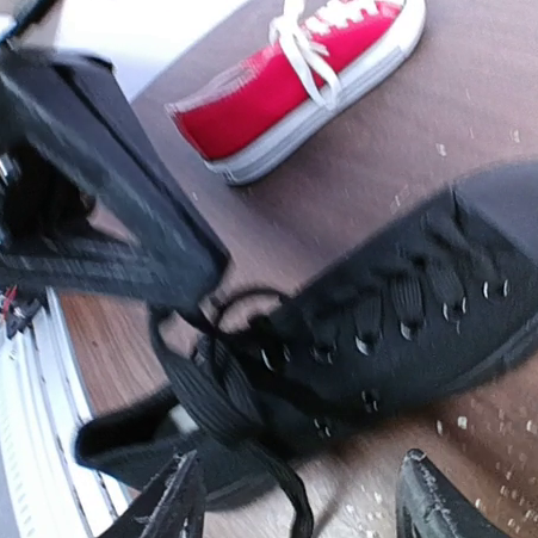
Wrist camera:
Input: The arm must reach the black shoe at (443,302), starting from the red sneaker at (265,105); which direction across the image is that, left or right?
A. left B. right
Output: B
Input: Measured horizontally, which side edge of the photo is a longer distance from the black shoe at (443,302): left or right?
A. left B. right
Output: A
Input: Which statement about distance from the camera is false: the red sneaker at (265,105) is nearer or the black shoe at (443,302) is nearer?
A. the red sneaker is nearer B. the black shoe is nearer
Output: A
Input: If a horizontal line sweeps down the photo from its top edge, which would it touch first, the red sneaker at (265,105) or the black shoe at (443,302)?
A. the red sneaker B. the black shoe
Output: A
Input: If an editor dragged the two together until they overlapped, respecting occlusion by depth, which of the red sneaker at (265,105) or the black shoe at (443,302) would get covered?
A. the red sneaker B. the black shoe
Output: A
Input: If rows were numbered upward starting from the bottom edge, which of the black shoe at (443,302) or the red sneaker at (265,105) would be in a higher-numbered row?
A. the black shoe B. the red sneaker
Output: B
